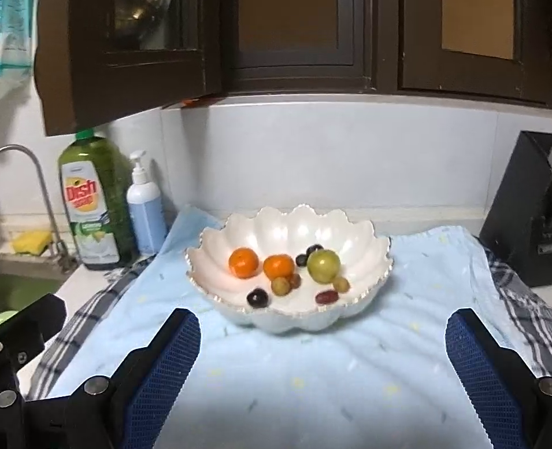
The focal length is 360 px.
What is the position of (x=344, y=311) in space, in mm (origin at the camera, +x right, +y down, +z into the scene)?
(75, 97, 385)

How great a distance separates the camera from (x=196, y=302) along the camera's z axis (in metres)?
0.492

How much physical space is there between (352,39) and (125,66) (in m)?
0.462

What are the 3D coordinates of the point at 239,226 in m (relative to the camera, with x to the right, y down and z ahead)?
(-0.061, 0.004, 0.587)

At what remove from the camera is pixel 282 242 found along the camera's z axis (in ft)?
1.951

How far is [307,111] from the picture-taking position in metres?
0.553

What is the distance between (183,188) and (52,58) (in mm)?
373

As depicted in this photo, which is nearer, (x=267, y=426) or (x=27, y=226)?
(x=267, y=426)

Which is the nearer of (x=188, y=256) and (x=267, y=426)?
(x=267, y=426)

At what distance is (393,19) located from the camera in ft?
1.737

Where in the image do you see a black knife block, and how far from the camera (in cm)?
[532, 206], 40.9 cm

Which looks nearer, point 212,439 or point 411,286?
point 212,439

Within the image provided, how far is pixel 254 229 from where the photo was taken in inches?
23.53

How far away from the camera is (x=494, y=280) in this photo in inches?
18.99

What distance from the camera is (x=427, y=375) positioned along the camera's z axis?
338 millimetres

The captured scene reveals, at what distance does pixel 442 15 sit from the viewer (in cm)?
51.8

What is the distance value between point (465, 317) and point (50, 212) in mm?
671

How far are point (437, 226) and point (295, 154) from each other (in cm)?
29.0
